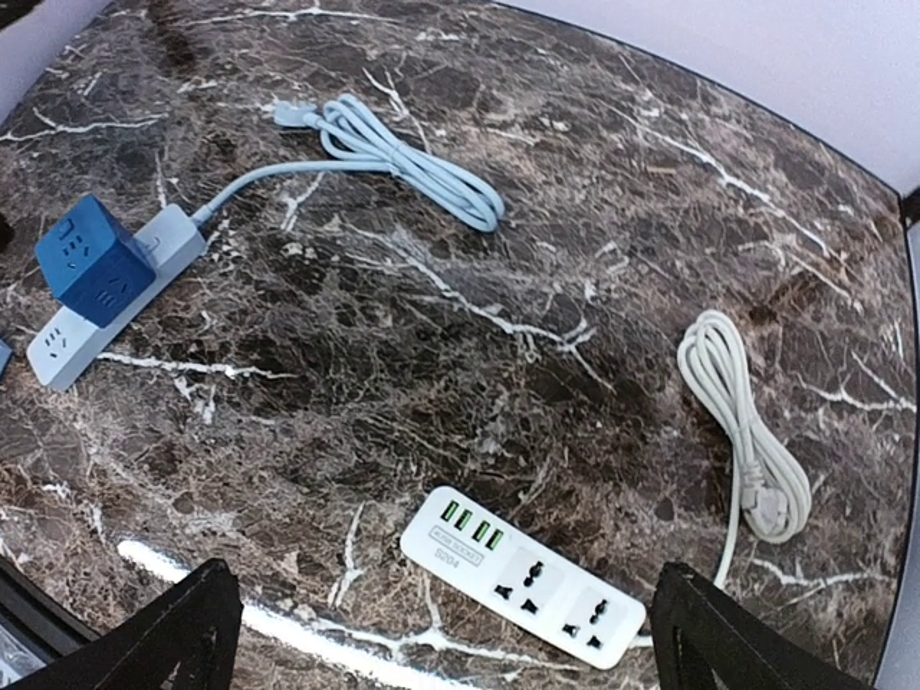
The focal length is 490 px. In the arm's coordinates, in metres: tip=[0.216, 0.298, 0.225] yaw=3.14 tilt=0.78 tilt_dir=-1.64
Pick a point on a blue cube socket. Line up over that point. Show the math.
Blue cube socket: pixel (94, 265)
Where the gripper would land: (429, 541)
Offset right in the picture ≈ -0.214 m
Offset up in the picture ≈ 0.152 m
Picture right, in the arm's axes = (cos(yaw), sin(yaw)) = (cos(3.14), sin(3.14)) = (-1.000, 0.002)
Picture up, in the arm's axes = (-sin(yaw), cos(yaw)) = (-0.002, -1.000)
Move = offset right * picture right + offset up * picture up = -0.214 * (-1.000, 0.002) + 0.152 * (-0.002, -1.000) = (0.214, -0.152) m
New position = tip + move = (0.216, 0.298) + (0.214, -0.152) = (0.430, 0.146) m
Distance to move = sqrt(0.214^2 + (-0.152)^2) = 0.262 m
Lined up to begin with (within 0.02 m)? 0.262 >= 0.02, so no
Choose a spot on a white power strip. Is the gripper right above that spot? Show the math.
White power strip: pixel (457, 539)
Where the gripper would land: (429, 541)
Offset right in the picture ≈ 0.016 m
Offset up in the picture ≈ 0.001 m
Picture right, in the arm's axes = (cos(yaw), sin(yaw)) = (cos(3.14), sin(3.14)) = (-1.000, 0.002)
Picture up, in the arm's axes = (-sin(yaw), cos(yaw)) = (-0.002, -1.000)
Move = offset right * picture right + offset up * picture up = 0.016 * (-1.000, 0.002) + 0.001 * (-0.002, -1.000) = (-0.016, -0.001) m
New position = tip + move = (0.216, 0.298) + (-0.016, -0.001) = (0.200, 0.297) m
Distance to move = sqrt((-0.016)^2 + (-0.001)^2) = 0.016 m
Lined up (within 0.02 m)? 0.016 < 0.02, so yes
